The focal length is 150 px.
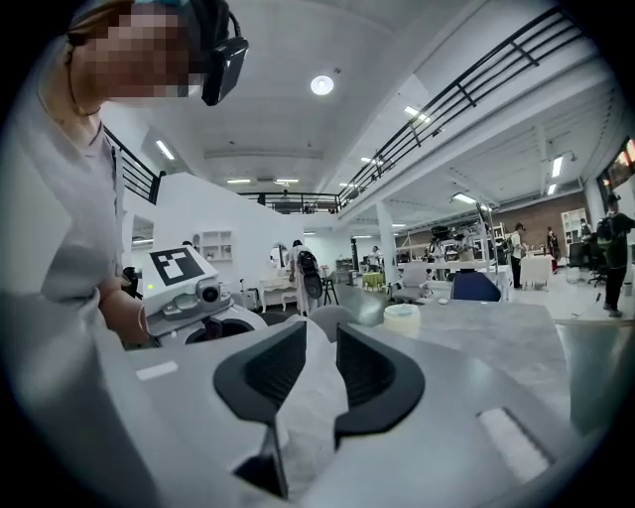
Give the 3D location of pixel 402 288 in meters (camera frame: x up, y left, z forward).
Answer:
(-0.670, -1.462, 2.459)

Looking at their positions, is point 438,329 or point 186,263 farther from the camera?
point 438,329

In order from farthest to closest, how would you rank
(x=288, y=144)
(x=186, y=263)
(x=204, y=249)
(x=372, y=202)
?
(x=288, y=144), (x=372, y=202), (x=204, y=249), (x=186, y=263)

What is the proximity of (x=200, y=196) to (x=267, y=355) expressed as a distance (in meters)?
4.236

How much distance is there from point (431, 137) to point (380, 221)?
6.585 feet

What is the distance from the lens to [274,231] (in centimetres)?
361.3

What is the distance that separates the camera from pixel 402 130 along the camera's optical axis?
2424mm

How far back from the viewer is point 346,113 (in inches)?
125.50

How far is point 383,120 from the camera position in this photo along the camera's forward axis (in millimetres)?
3043

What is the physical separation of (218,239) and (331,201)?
444.3cm

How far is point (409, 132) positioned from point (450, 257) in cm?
257.6

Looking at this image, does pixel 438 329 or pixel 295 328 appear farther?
pixel 438 329

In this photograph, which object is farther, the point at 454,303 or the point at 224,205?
the point at 224,205

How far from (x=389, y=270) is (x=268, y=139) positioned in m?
5.126

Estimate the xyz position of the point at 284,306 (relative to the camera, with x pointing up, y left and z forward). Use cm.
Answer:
(-125.8, 83.0, 325.1)

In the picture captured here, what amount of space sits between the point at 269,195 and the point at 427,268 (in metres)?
5.579

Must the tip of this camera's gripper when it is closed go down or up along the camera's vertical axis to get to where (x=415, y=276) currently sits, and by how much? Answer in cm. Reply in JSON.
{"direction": "down", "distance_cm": 36.2}

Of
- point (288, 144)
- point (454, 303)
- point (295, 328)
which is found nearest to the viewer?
point (295, 328)

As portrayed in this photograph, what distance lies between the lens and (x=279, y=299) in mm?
3264

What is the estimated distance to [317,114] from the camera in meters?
3.267

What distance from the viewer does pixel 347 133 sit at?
3812 millimetres

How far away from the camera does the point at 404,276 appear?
240.8 cm

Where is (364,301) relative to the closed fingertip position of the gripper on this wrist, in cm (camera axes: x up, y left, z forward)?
(-115.5, -106.1, 332.2)

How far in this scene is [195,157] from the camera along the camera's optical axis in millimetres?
3756

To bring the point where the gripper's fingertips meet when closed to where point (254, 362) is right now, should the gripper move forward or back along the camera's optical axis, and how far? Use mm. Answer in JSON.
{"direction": "back", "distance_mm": 53}

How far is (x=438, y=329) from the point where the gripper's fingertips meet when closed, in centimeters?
62.8

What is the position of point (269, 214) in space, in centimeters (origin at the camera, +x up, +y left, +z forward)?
(91.4, 129.7, 362.7)
